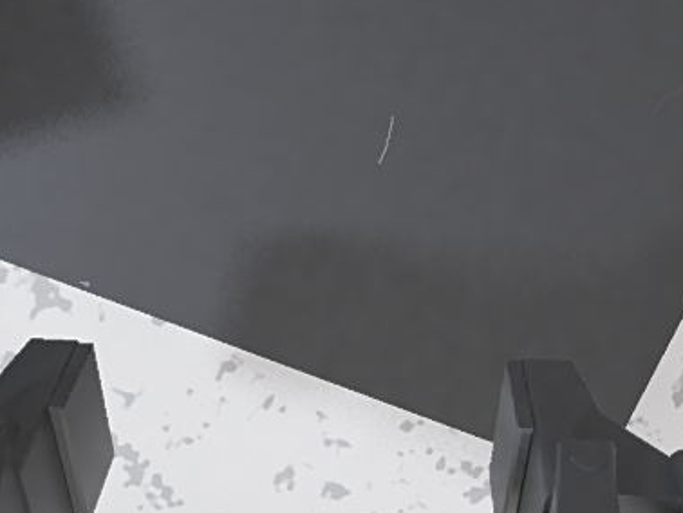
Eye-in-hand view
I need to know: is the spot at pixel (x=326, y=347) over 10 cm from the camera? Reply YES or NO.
YES
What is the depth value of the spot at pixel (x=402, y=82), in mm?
roughly 168 mm
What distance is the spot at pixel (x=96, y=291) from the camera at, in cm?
roughly 17 cm
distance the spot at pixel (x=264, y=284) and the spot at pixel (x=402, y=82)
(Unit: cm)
roughly 5 cm
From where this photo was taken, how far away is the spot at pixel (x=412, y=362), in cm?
roughly 18 cm
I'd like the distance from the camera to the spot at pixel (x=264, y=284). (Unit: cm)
roughly 17 cm
